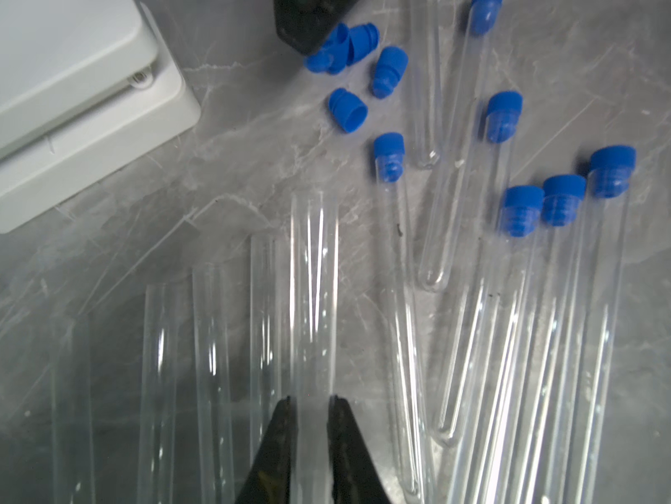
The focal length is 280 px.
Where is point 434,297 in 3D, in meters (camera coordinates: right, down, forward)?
(0.048, 0.021, 0.142)

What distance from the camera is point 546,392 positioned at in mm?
133

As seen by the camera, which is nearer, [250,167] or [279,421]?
[279,421]

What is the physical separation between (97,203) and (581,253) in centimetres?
26.0

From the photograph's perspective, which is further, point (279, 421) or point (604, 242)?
point (604, 242)

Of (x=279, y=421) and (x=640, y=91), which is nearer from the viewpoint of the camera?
(x=279, y=421)

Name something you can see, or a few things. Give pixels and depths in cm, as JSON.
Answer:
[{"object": "unplugged test tube", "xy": [314, 283], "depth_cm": 14.5}]

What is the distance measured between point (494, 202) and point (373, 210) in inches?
2.44

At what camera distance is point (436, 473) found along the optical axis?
0.13m

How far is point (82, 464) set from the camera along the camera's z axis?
0.13 m

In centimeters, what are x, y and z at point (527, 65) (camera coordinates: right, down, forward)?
(10.7, -9.7, 16.5)

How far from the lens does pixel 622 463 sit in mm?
128

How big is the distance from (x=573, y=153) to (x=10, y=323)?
1.032 ft

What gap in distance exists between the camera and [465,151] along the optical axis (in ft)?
0.51

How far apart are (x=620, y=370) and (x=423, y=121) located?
0.14 meters

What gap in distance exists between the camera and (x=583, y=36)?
0.548 ft

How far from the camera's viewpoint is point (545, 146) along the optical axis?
15.6 cm

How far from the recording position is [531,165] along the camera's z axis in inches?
6.05
